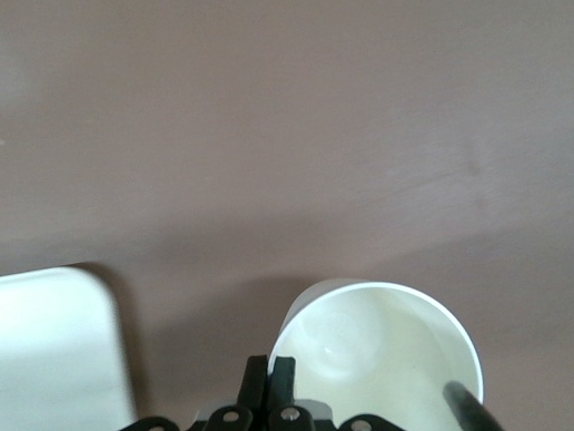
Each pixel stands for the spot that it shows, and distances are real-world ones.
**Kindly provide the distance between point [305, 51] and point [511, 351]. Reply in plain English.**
Straight-line distance, point [305, 51] to point [511, 351]: 22.9 centimetres.

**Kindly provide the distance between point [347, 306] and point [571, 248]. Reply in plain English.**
Straight-line distance, point [347, 306] to point [571, 248]: 15.1 centimetres.

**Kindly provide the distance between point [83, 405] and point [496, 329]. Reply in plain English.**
Straight-line distance, point [83, 405] to point [496, 329]: 27.0 centimetres.

